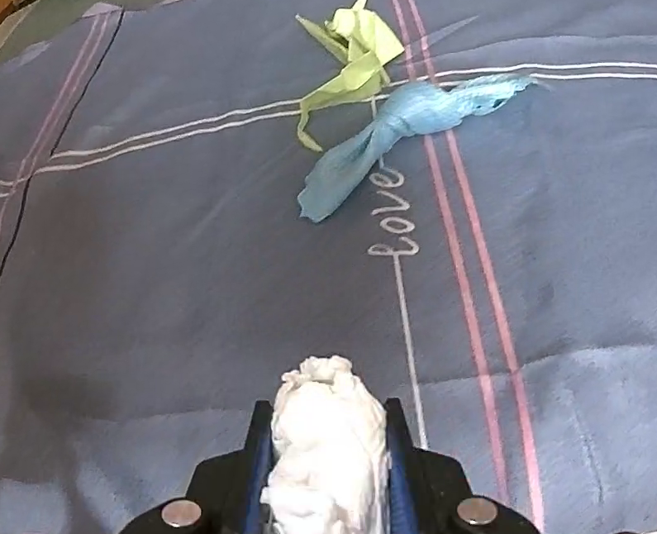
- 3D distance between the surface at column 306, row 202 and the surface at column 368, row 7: 24.8 cm
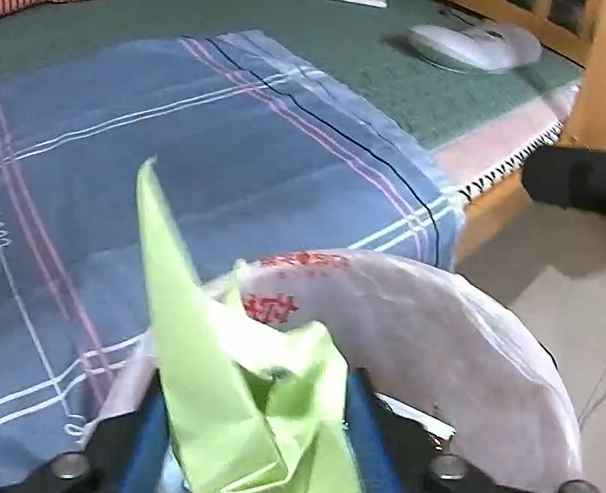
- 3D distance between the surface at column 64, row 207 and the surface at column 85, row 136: 13.3 cm
